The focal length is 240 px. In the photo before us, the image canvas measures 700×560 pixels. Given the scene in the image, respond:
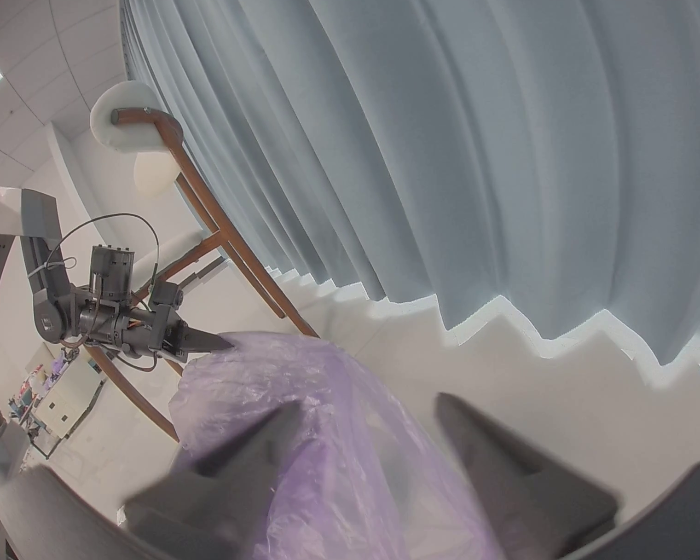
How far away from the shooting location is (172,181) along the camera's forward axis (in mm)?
590

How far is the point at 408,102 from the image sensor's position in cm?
29.2

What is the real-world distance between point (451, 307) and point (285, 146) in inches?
22.39

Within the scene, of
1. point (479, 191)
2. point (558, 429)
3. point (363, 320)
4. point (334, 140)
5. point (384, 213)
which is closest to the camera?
point (558, 429)

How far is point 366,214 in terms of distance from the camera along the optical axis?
0.498m

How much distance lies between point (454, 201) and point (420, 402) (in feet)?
1.170

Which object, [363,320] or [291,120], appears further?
[363,320]

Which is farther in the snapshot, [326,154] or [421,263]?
[421,263]

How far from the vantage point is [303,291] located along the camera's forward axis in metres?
1.045

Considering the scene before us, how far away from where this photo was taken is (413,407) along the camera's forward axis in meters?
0.391

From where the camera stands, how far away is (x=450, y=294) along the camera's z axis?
1.385ft

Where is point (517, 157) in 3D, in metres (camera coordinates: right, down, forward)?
(0.203, -0.153, 0.233)

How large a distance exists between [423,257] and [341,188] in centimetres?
22.9

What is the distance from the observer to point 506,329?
1.367 ft

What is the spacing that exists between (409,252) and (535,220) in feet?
0.975

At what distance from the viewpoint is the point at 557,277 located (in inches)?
10.33

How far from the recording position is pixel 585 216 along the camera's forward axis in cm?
21.6

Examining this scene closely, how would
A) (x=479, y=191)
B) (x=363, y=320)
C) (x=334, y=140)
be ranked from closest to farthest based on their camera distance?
(x=479, y=191) → (x=334, y=140) → (x=363, y=320)

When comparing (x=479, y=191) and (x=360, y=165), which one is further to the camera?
(x=360, y=165)

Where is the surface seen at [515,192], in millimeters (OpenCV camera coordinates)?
(225, -122, 271)

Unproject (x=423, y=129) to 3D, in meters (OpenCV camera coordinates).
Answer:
(0.106, -0.227, 0.311)

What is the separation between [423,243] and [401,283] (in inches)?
8.30

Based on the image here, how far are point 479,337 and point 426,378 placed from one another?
0.139m
